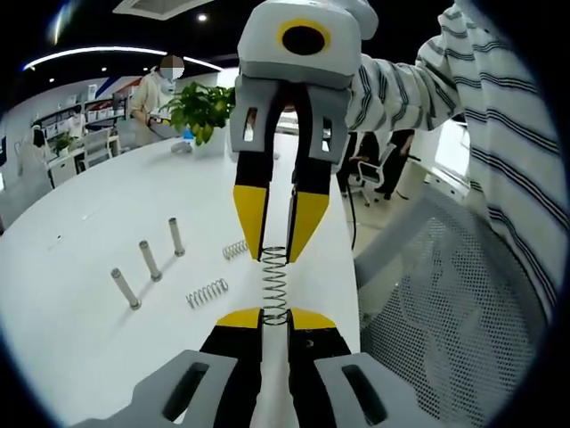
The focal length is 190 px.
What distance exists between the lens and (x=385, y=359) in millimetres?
151

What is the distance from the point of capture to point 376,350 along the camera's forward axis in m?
0.173

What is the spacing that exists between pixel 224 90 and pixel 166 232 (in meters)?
0.614

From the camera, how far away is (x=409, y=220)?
0.221 m

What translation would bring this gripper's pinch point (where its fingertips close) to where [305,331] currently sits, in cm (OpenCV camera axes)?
(0.9, -0.5, -3.4)

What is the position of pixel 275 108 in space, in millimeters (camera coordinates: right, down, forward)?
(-3, -79, 114)

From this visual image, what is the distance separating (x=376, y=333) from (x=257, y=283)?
0.567 ft

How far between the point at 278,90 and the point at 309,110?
0.087 feet

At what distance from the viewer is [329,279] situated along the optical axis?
24.6 cm

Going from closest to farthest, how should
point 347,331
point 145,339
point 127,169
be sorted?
point 145,339
point 347,331
point 127,169

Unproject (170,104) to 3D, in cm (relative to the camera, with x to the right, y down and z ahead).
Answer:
(-43.9, -47.0, 55.2)

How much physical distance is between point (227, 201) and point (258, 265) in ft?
0.666

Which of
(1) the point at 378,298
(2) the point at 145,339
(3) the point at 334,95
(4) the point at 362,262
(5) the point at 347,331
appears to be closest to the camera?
(3) the point at 334,95

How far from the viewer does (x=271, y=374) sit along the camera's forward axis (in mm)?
133

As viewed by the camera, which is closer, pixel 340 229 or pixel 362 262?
pixel 362 262

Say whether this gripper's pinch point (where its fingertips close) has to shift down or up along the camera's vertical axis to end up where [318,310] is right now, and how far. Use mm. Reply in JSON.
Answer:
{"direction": "down", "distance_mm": 46}

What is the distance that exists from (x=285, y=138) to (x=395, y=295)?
1.461 meters

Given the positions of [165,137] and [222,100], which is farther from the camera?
[165,137]

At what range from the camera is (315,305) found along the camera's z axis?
208mm

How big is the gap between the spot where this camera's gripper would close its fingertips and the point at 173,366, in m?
0.082

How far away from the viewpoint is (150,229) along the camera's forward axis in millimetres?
283

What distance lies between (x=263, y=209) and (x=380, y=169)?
2.464 m

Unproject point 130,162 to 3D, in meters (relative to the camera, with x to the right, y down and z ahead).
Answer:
(-0.694, -0.276, 0.638)

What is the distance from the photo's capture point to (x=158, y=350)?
126 millimetres

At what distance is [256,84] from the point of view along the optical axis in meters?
0.106

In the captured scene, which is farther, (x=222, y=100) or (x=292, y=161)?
(x=292, y=161)

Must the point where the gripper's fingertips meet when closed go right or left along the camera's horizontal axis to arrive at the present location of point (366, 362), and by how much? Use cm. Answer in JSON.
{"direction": "right", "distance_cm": 3.0}
